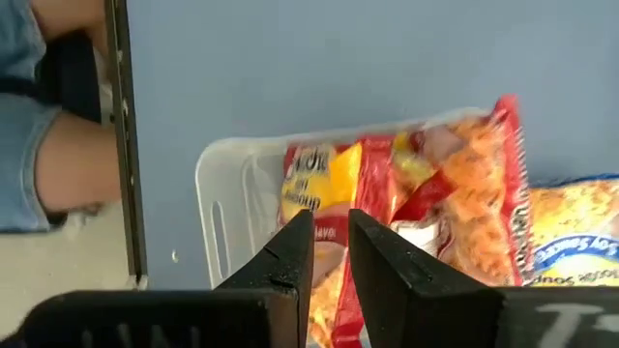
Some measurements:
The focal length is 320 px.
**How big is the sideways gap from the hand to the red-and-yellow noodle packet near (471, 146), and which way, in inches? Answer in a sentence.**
Seen from the wrist camera, the red-and-yellow noodle packet near (471, 146) is offset from the fingertips by 3.3 in right.

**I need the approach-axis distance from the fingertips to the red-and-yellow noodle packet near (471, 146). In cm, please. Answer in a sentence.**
The red-and-yellow noodle packet near (471, 146) lies ahead of the gripper tips, along the gripper axis, by 7.6 cm.

